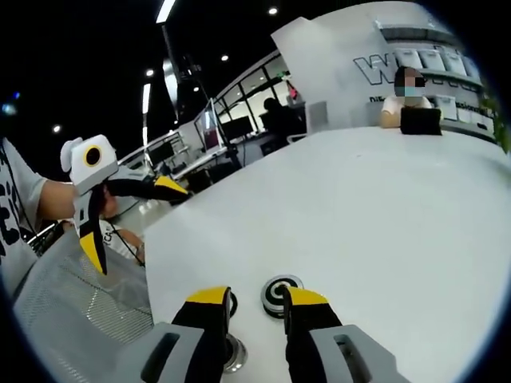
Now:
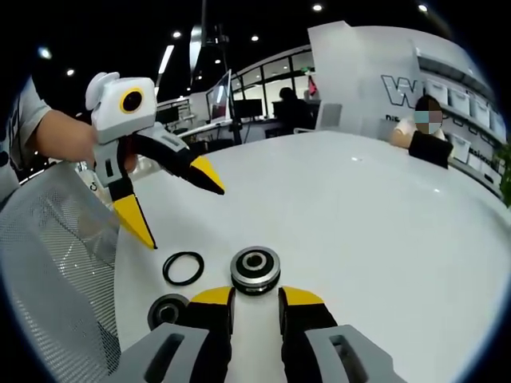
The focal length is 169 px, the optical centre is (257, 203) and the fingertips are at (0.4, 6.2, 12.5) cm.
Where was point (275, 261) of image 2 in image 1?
[298, 285]
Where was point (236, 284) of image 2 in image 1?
[269, 311]
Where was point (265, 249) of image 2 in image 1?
[288, 276]
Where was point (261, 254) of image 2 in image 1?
[285, 282]
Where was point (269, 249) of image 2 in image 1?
[292, 275]
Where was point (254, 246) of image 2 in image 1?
[278, 276]
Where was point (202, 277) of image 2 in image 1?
[237, 311]
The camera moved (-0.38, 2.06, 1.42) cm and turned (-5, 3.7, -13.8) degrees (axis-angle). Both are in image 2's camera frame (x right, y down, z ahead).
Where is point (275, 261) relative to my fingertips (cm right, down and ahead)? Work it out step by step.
Match in image 1: (298, 285)
Lens distortion: too large to triangulate
Depth by eye: about 13.6 cm
Right of the camera: about 1.6 cm
Down from the camera: about 4.8 cm
From the fingertips = (right, down, depth) - fingertips = (1.6, 4.8, 13.6) - (0.4, 6.2, 12.5) = (1.2, -1.4, 1.1) cm
Between the fingers? maybe
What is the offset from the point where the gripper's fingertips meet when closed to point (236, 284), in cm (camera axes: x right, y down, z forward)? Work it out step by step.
Match in image 1: (269, 311)
Lens distortion: too large to triangulate
Depth by eye: about 13.1 cm
Right of the camera: about -1.7 cm
Down from the camera: about 6.8 cm
From the fingertips = (right, down, depth) - fingertips = (-1.7, 6.8, 13.1) - (0.4, 6.2, 12.5) = (-2.1, 0.6, 0.6) cm
Between the fingers? maybe
